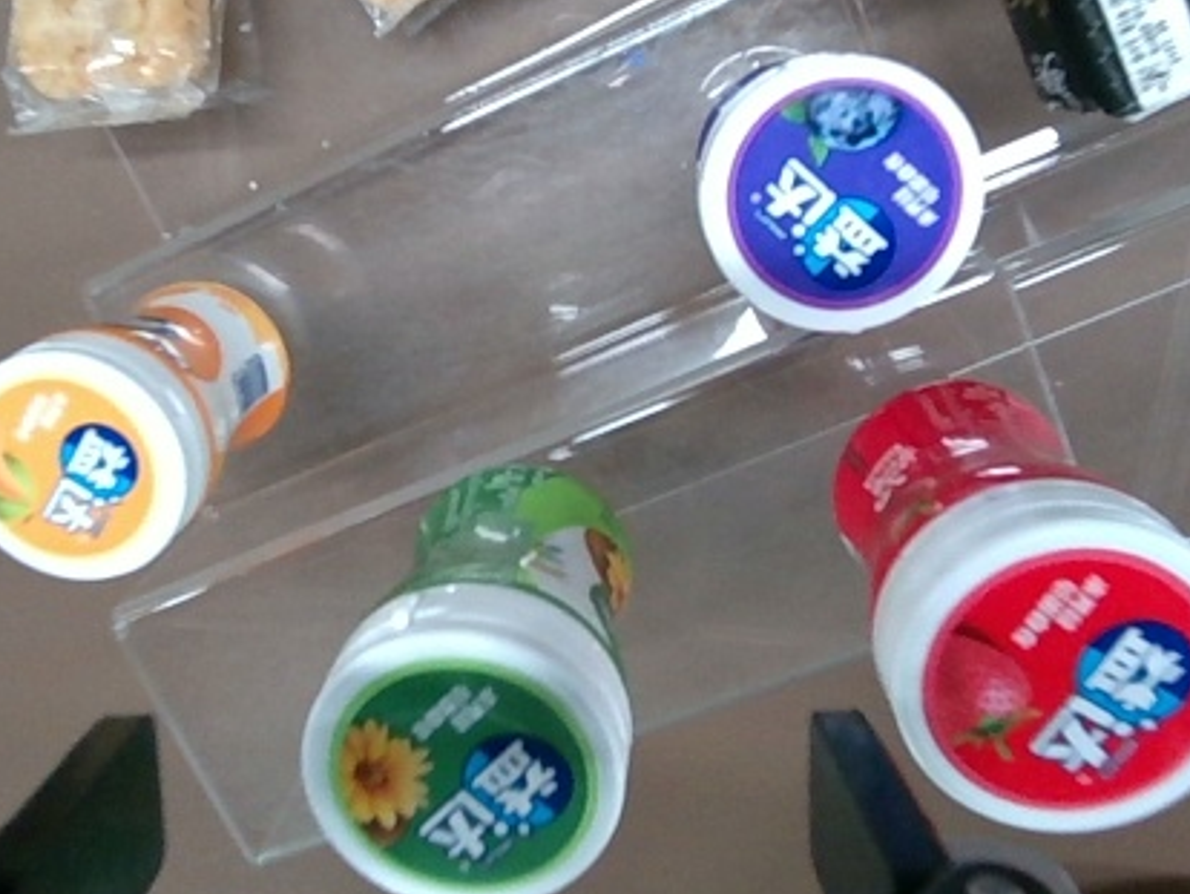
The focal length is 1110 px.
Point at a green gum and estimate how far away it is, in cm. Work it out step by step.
Pixel: (472, 725)
Opposite edges: (332, 666), (631, 709)
Size in pixels = √((631 - 332)² + (709 - 666)²) = 302 px
Real size ≈ 5.1 cm
Depth = focal length × real size / size in pixels = 1110 × 5.1 / 302 = 18.7 cm
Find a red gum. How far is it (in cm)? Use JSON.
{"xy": [1041, 616], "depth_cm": 16.8}
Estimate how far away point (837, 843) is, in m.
0.123
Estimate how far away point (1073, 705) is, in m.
0.171
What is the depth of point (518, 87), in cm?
38.4
